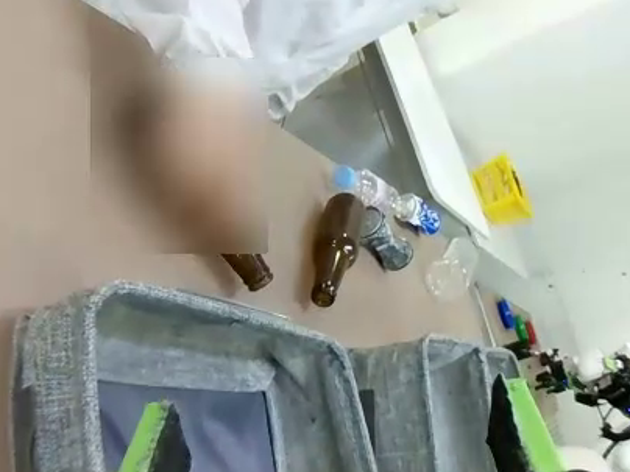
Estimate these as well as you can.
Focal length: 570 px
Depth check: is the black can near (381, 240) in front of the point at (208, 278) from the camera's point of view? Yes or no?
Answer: No.
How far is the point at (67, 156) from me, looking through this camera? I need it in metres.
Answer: 0.388 metres.
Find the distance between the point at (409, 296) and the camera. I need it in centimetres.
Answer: 91.1 centimetres.
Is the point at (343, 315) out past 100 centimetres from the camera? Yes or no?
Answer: No.
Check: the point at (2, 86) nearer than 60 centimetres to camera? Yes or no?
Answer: Yes.
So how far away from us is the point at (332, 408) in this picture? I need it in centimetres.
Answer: 47.5 centimetres.
